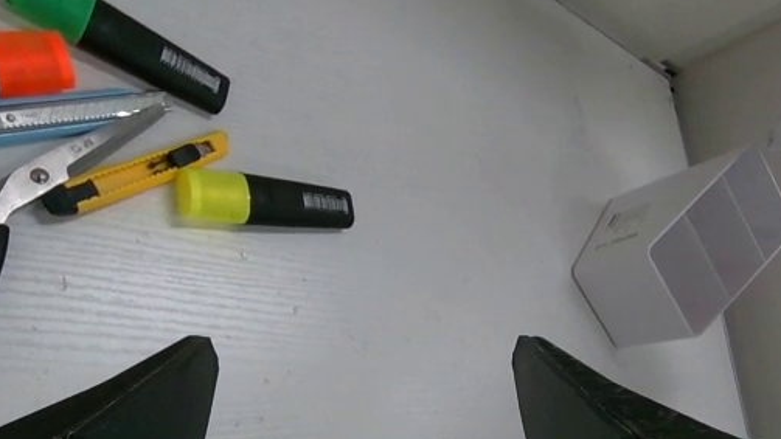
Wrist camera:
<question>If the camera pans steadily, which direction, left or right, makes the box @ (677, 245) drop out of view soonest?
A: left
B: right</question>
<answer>A</answer>
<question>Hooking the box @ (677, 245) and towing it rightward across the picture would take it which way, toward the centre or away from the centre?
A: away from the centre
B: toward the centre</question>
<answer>A</answer>
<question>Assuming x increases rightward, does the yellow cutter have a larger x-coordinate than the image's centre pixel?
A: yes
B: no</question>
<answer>B</answer>
